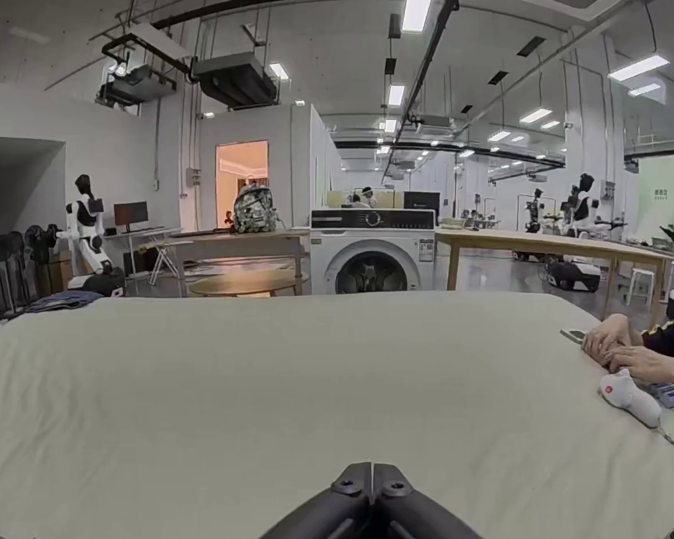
From this vantage point, how far off is the spot at <471, 353>? In metres, please. Just the number.
Answer:
0.58
The spot at <403, 374> or the spot at <153, 282>, which one's closer?
Answer:
spot at <403, 374>
Tell me which of the spot at <340, 260> and the spot at <430, 49> is more distant from the lens.
Answer:
spot at <430, 49>
please estimate depth for the spot at <317, 368>
In metres, please. Just the number.
Answer:
0.55
Does the gap between the lens and the spot at <415, 147> exceed 4 m? (yes/no)
Answer:
Yes.
Between the spot at <415, 147> and the spot at <340, 260>, how far is it? In metres, please. Just the number.
Answer:
6.29
